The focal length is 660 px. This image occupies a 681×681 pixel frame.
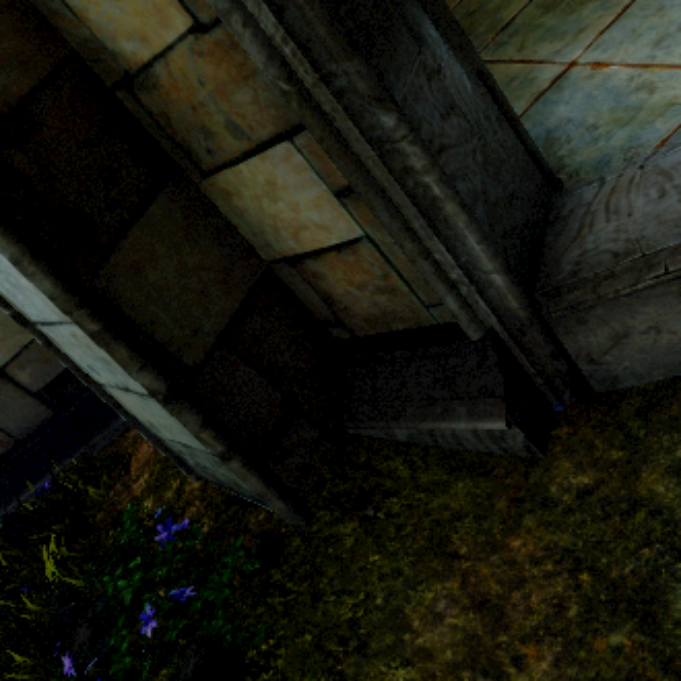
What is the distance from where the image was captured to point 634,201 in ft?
7.91

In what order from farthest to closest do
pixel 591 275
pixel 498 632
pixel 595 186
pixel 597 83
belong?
pixel 597 83 > pixel 595 186 > pixel 591 275 > pixel 498 632

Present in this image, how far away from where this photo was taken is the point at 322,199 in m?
2.38

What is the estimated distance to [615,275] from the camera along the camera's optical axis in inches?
88.5

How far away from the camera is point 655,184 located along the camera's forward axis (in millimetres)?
2393

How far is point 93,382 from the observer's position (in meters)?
3.13

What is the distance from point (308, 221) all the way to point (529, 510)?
1361 mm

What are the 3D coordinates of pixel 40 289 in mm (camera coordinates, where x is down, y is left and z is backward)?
(-169, 1001, -2215)

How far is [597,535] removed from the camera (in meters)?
2.24

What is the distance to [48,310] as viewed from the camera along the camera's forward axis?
8.32ft

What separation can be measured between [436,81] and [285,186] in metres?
0.64

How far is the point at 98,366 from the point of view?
2808mm

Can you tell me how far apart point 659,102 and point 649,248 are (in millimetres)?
1295

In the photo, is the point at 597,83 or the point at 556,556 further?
the point at 597,83

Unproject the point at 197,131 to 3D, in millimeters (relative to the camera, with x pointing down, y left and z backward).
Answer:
(-757, 516, -2388)

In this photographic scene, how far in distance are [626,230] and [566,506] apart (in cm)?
101

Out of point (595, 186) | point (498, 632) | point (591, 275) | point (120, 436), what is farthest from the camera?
point (120, 436)

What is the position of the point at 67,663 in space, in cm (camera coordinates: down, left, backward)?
(143, 121, -294)

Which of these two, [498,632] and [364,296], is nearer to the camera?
[498,632]

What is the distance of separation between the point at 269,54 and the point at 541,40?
3.09 m

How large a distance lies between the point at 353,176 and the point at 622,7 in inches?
112

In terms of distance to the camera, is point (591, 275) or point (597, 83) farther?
point (597, 83)

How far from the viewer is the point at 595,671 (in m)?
1.95
